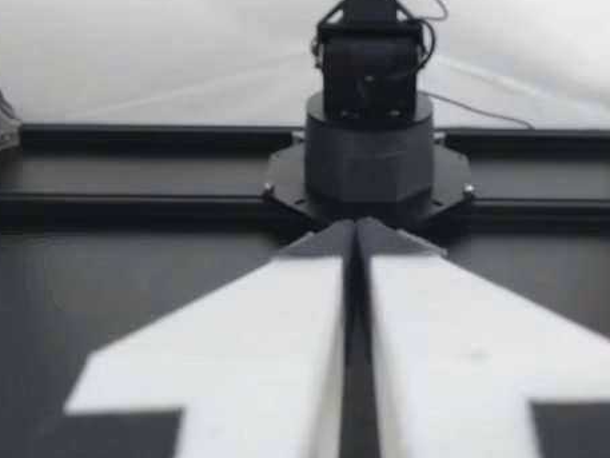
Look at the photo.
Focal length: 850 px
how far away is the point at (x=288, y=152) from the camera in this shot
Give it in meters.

Maybe 0.836m.

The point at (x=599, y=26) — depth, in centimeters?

Roughly 88.6cm from the viewpoint.

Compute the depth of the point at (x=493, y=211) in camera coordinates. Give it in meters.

Roughly 0.750m.

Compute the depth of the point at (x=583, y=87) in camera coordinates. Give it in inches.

About 36.4in.

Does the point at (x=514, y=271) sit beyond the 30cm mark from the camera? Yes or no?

Yes

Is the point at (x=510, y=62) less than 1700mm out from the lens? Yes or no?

Yes

